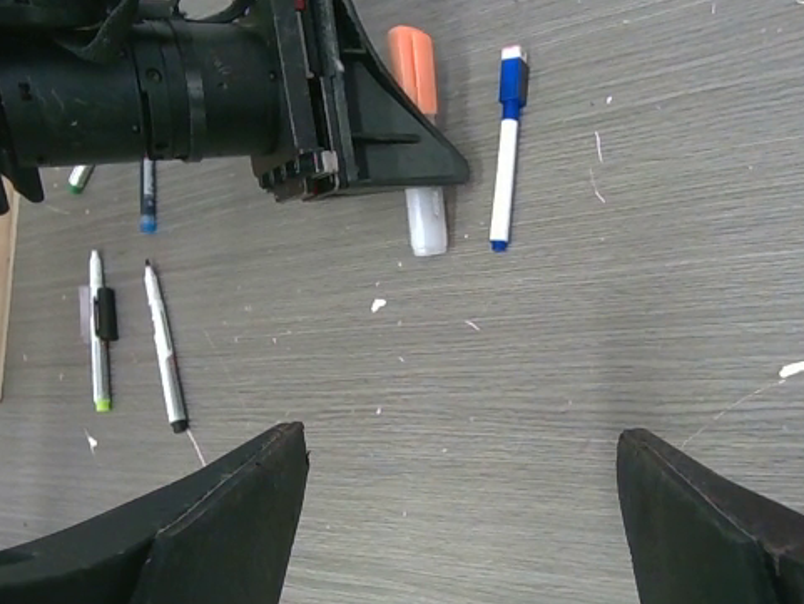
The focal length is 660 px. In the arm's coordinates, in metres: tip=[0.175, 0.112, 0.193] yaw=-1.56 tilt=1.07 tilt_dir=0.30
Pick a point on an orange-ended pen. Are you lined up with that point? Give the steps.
Orange-ended pen: pixel (408, 44)
Going straight down, the gripper lands at: (644, 441)
Gap right in the image ≈ -0.101 m
Gap up in the image ≈ 0.203 m
Image right, in the arm's axes = (cos(yaw), sin(yaw)) = (cos(-1.56), sin(-1.56)) = (0.011, -1.000)
Image up, in the arm's axes = (-sin(yaw), cos(yaw)) = (1.000, 0.011)
Move = gap right × image right + gap up × image up = -0.101 × (0.011, -1.000) + 0.203 × (1.000, 0.011) = (0.202, 0.103) m
Target = tip + move = (0.175, 0.112) + (0.202, 0.103) = (0.377, 0.215) m
Length of the move = √(0.202² + 0.103²) = 0.227 m
Lined up (within 0.02 m)? 0.227 ≥ 0.02, so no
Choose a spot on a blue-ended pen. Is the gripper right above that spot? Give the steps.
Blue-ended pen: pixel (513, 61)
Going straight down, the gripper lands at: (644, 441)
Gap right in the image ≈ -0.059 m
Gap up in the image ≈ 0.202 m
Image right, in the arm's axes = (cos(yaw), sin(yaw)) = (cos(-1.56), sin(-1.56)) = (0.011, -1.000)
Image up, in the arm's axes = (-sin(yaw), cos(yaw)) = (1.000, 0.011)
Move = gap right × image right + gap up × image up = -0.059 × (0.011, -1.000) + 0.202 × (1.000, 0.011) = (0.201, 0.061) m
Target = tip + move = (0.175, 0.112) + (0.201, 0.061) = (0.376, 0.173) m
Length of the move = √(0.201² + 0.061²) = 0.210 m
Lined up (within 0.02 m)? 0.210 ≥ 0.02, so no
